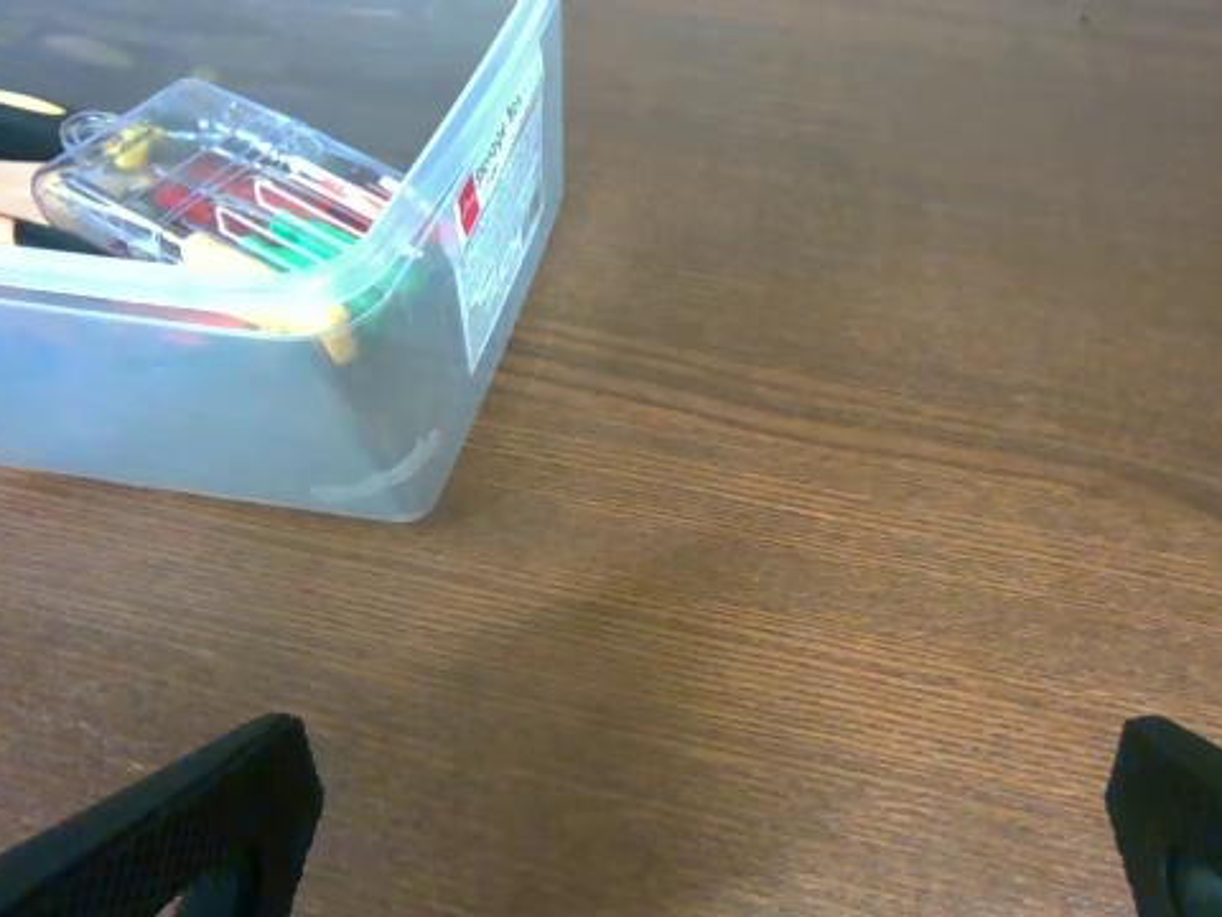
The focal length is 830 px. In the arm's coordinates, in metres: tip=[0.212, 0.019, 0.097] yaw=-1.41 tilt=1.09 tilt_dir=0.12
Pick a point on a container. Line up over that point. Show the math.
Container: pixel (64, 383)
Going straight down, the gripper lands: below the picture
Error right in the picture ≈ -0.154 m
Error up in the picture ≈ 0.103 m
Picture right, in the arm's axes = (cos(yaw), sin(yaw)) = (cos(-1.41), sin(-1.41)) = (0.160, -0.987)
Picture up, in the arm's axes = (-sin(yaw), cos(yaw)) = (0.987, 0.160)
Move = error right × picture right + error up × picture up = -0.154 × (0.160, -0.987) + 0.103 × (0.987, 0.160) = (0.077, 0.168) m
Goal = tip + move = (0.212, 0.019) + (0.077, 0.168) = (0.289, 0.187) m
Length of the move = √(0.077² + 0.168²) = 0.185 m
Already lined up (within 0.02 m)? 0.185 ≥ 0.02, so no
